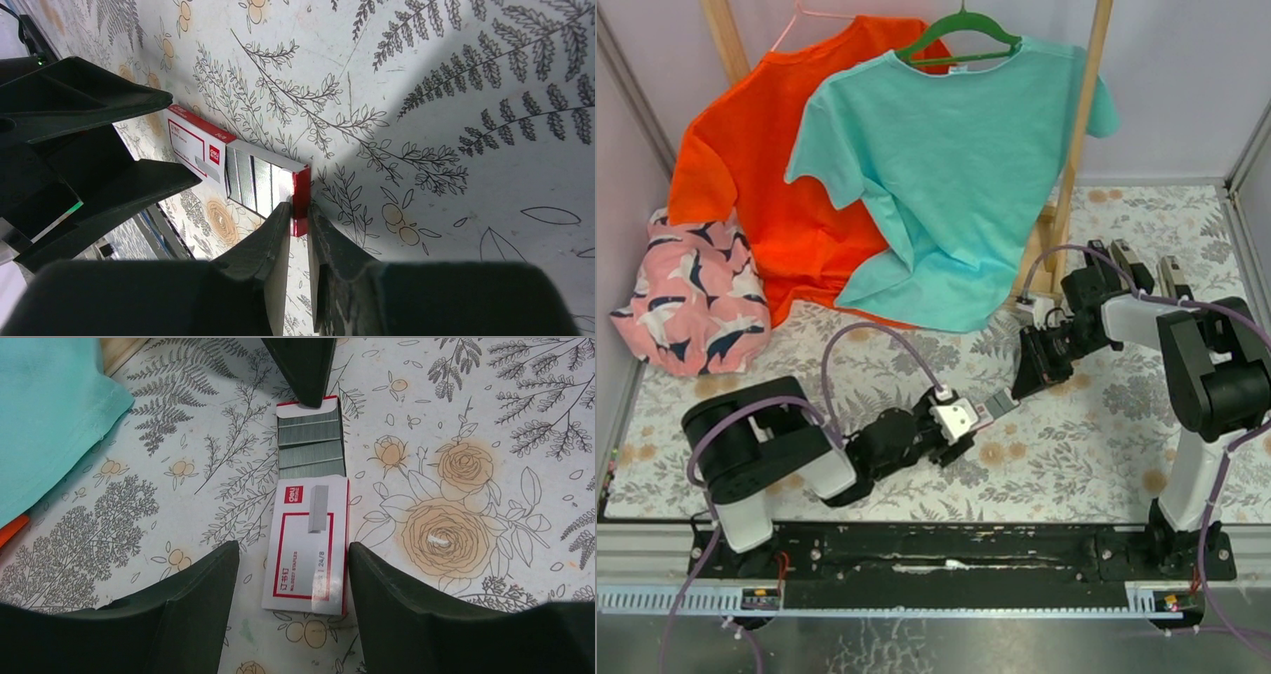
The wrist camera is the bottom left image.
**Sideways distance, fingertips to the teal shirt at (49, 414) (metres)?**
0.167 metres left.

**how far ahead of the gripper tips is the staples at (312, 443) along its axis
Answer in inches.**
Approximately 2.3 inches.

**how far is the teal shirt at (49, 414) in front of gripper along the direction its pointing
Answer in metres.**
Approximately 0.097 metres.

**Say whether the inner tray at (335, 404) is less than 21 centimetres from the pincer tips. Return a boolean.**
True

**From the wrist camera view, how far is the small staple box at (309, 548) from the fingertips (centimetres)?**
Approximately 0.8 centimetres.

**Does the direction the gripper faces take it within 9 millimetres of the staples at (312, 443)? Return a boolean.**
False

